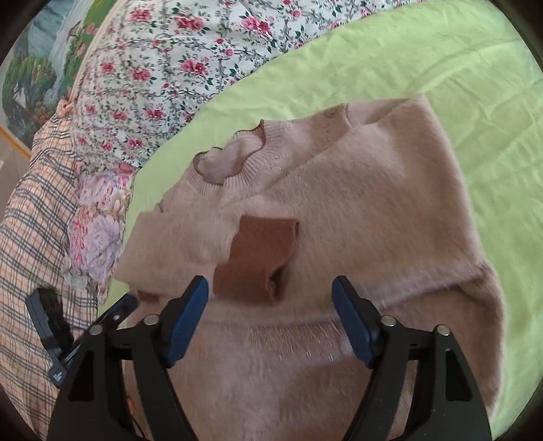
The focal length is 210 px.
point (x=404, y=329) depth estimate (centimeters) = 6.3
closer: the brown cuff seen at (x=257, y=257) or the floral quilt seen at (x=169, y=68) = brown cuff
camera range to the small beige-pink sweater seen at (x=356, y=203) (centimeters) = 15.3
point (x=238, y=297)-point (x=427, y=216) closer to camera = point (x=427, y=216)
